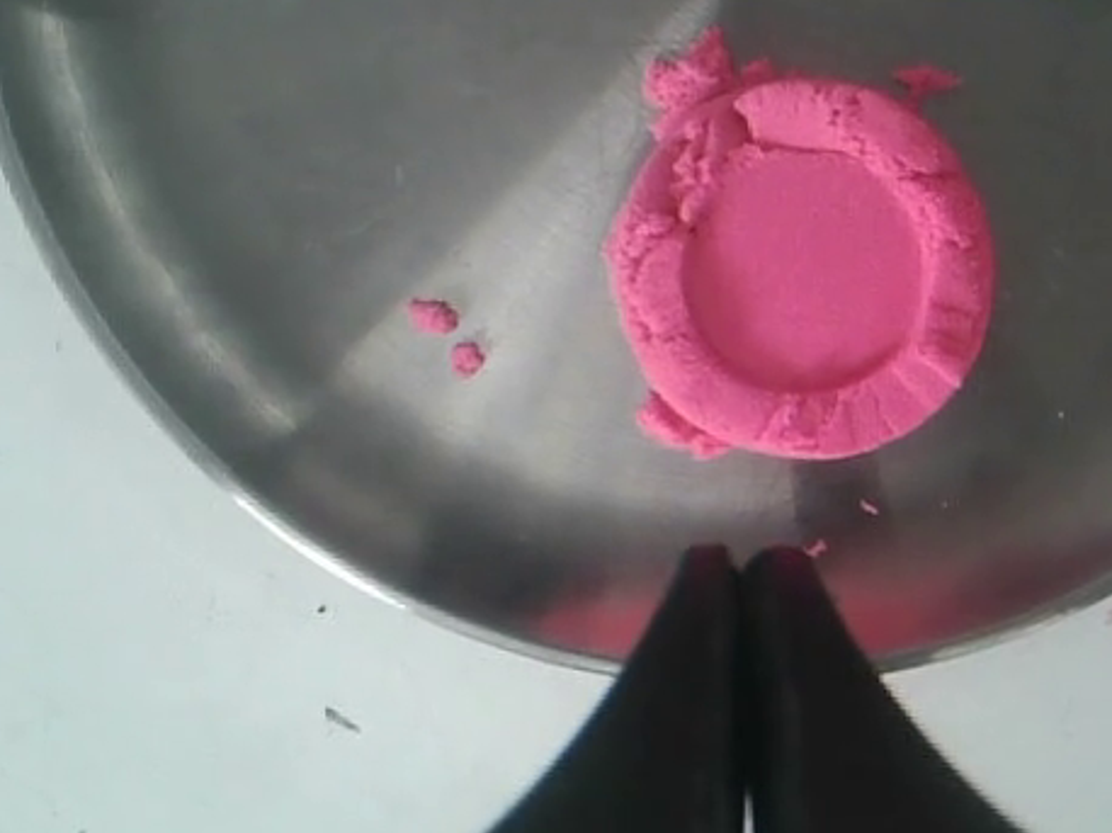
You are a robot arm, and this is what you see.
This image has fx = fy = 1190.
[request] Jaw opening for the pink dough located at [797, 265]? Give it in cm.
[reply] 6.2 cm
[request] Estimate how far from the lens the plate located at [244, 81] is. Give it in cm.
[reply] 21.6 cm
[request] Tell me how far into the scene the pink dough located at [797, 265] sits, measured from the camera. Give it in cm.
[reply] 19.3 cm
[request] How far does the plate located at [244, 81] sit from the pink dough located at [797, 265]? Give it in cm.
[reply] 10.6 cm
